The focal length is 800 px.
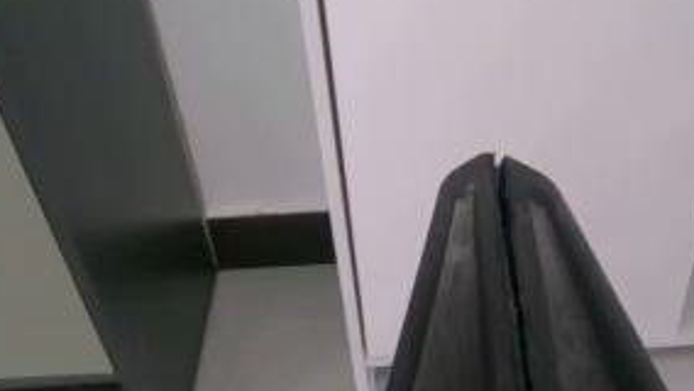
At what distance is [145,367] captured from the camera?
0.689m

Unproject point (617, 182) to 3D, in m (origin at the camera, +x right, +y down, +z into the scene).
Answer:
(0.179, -0.009, 0.526)

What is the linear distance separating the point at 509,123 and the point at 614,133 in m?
0.069

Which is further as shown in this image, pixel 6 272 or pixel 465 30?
pixel 6 272

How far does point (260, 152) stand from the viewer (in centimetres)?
85.4

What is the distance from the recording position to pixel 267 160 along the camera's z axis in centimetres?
85.8

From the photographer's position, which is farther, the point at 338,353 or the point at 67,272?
the point at 338,353

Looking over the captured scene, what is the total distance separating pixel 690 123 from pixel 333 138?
0.224m

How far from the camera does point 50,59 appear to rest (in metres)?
0.540

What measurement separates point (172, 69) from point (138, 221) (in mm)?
169

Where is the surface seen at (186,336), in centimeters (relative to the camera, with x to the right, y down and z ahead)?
(-15.6, 13.8, 81.8)

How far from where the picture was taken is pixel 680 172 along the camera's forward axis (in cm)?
52.0

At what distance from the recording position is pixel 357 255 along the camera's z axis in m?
0.566

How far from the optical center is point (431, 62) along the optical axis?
1.530ft

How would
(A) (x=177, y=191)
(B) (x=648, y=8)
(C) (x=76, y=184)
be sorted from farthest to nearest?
(A) (x=177, y=191), (C) (x=76, y=184), (B) (x=648, y=8)

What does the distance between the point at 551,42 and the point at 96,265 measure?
352mm

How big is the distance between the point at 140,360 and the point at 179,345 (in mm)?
113

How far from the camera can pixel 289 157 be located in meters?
0.854

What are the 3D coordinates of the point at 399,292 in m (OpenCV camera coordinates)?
(0.038, 0.070, 0.591)

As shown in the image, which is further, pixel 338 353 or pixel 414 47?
pixel 338 353

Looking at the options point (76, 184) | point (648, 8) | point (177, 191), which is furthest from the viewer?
point (177, 191)

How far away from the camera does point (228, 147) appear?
849mm

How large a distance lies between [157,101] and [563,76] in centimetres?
40.6
